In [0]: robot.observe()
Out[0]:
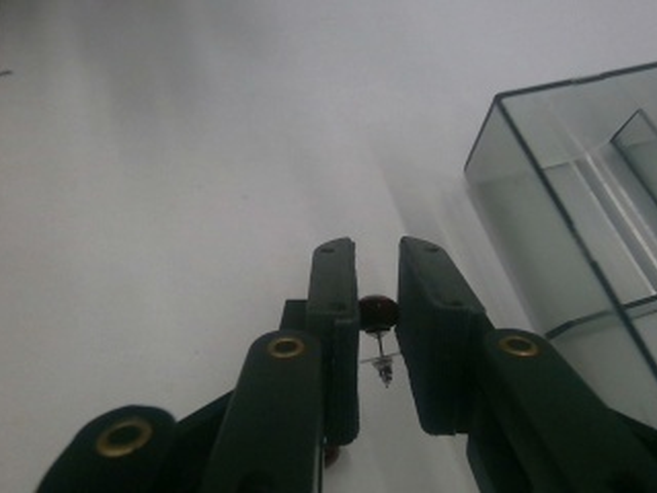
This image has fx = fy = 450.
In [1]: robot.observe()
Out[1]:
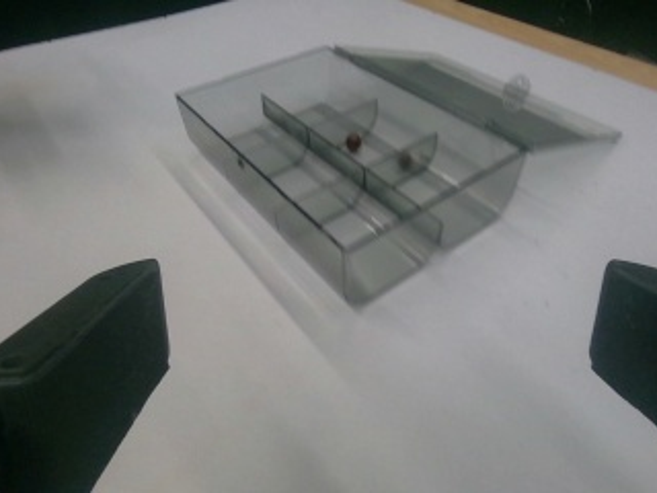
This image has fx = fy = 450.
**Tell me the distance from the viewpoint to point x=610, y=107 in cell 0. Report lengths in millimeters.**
142 millimeters

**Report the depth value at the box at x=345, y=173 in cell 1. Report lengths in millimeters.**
280 millimeters

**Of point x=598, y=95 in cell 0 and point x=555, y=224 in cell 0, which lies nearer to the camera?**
point x=555, y=224 in cell 0

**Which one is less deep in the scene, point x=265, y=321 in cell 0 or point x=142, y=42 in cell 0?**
point x=265, y=321 in cell 0

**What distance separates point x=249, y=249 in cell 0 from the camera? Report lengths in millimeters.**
149 millimeters

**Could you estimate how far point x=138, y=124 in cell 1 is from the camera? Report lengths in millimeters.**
353 millimeters

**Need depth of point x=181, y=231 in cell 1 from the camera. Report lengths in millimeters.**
262 millimeters

